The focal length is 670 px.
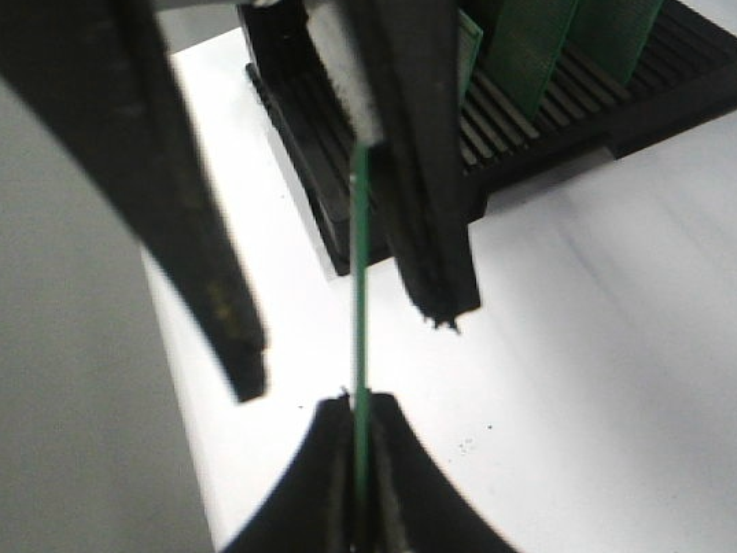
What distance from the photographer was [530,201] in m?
0.400

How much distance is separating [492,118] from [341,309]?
14.0 centimetres

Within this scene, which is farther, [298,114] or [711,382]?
[298,114]

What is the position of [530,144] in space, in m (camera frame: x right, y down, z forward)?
(0.090, -0.074, 0.380)

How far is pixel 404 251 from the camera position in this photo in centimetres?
11.0

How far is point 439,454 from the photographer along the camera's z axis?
327 mm

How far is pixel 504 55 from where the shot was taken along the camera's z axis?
401 mm

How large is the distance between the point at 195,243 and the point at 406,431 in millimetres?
41

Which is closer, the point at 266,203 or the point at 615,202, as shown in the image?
the point at 615,202

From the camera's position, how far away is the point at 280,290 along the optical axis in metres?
0.392

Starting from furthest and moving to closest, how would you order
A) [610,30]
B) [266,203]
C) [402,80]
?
[266,203]
[610,30]
[402,80]

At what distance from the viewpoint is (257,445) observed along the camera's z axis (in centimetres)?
34.2

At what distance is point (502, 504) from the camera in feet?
1.021

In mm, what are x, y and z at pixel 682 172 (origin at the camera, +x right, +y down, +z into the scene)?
(179, -60, 395)

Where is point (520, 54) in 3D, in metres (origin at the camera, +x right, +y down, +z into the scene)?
(0.086, -0.126, 0.386)

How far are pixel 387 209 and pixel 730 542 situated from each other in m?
0.262

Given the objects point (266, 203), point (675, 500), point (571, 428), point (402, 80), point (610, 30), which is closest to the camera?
point (402, 80)

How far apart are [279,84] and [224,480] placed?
0.856 feet

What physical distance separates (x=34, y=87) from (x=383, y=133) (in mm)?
48

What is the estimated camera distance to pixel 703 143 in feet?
1.323

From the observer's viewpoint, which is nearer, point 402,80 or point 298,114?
point 402,80

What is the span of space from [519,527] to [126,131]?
0.271 m

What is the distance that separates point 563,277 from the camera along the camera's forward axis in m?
0.369
